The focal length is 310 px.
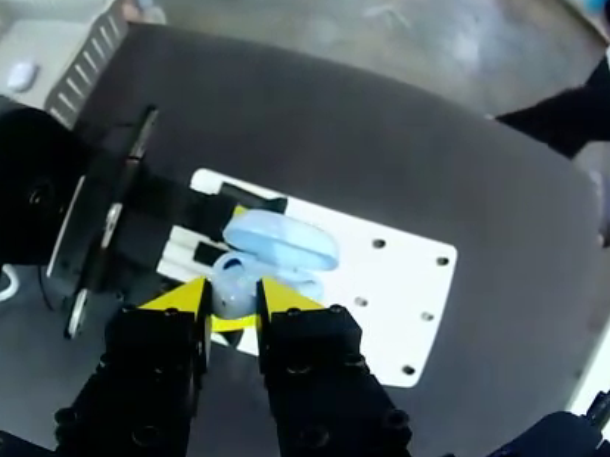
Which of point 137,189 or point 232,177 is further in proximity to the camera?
point 232,177

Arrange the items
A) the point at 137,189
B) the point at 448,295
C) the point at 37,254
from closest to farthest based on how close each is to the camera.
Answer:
the point at 37,254 → the point at 137,189 → the point at 448,295

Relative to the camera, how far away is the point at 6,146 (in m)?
0.067

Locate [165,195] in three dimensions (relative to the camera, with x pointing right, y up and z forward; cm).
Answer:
(-6.8, 1.5, 14.2)

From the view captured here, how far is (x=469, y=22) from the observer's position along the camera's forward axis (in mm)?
1209

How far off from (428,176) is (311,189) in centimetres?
13.5

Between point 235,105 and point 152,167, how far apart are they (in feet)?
0.371

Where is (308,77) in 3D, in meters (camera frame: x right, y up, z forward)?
(0.009, 0.172, 0.329)

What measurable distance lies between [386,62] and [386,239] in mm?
1067

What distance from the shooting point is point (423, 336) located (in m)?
0.302

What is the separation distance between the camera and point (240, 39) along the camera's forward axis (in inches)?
12.85

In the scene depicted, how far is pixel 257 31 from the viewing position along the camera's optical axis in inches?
41.92

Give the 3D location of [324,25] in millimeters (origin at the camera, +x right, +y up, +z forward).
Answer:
(116, 830, 1106)

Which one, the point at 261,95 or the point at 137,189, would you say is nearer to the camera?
the point at 137,189

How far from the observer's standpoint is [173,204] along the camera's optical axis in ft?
0.468

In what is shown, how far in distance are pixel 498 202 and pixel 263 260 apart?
0.337 m

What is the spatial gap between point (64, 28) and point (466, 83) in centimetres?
142.2

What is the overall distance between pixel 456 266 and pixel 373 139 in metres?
0.170

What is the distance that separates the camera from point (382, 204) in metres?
0.320

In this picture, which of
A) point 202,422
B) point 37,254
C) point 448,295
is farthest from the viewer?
point 448,295

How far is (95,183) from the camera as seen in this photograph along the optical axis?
12.3cm

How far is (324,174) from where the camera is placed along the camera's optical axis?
0.317 meters

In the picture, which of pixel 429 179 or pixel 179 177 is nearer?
pixel 179 177
